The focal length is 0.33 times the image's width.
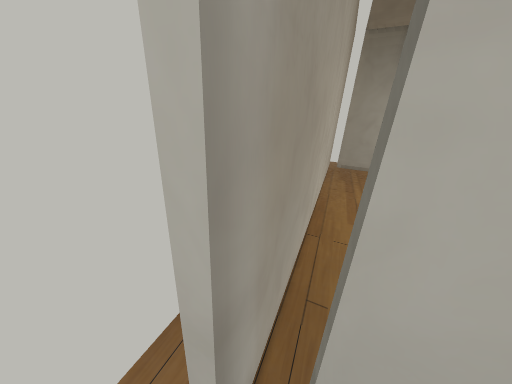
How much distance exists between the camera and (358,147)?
182.34 inches

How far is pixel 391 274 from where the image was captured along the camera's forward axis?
11.47 inches

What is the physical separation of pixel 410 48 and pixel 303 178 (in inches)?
31.38

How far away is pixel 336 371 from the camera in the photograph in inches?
15.83

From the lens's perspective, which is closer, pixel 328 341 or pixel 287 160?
pixel 328 341

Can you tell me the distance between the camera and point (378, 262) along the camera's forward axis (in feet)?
0.964

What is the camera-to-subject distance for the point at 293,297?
3.841 feet

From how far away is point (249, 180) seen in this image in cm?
35.1

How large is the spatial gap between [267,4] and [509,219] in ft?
1.424

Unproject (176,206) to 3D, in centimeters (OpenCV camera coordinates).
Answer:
(-11.6, 2.1, 26.9)

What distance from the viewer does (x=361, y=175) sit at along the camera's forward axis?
4260mm

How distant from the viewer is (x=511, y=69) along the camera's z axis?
0.183 meters

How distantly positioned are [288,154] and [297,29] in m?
0.309

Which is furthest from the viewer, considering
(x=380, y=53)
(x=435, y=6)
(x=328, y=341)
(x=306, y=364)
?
(x=380, y=53)

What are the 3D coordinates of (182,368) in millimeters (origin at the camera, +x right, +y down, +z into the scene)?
(-323, 777, 810)

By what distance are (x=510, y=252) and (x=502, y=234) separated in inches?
1.02

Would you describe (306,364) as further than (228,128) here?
Yes

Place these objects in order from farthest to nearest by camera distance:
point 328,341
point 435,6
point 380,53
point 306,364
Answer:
point 380,53, point 306,364, point 328,341, point 435,6

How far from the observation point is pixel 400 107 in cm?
22.6

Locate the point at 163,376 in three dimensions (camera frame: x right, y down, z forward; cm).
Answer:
(-39.3, 78.4, 78.2)

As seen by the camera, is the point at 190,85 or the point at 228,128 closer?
the point at 190,85

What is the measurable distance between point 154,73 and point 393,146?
1.012 ft

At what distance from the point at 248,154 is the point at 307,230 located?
1752 millimetres
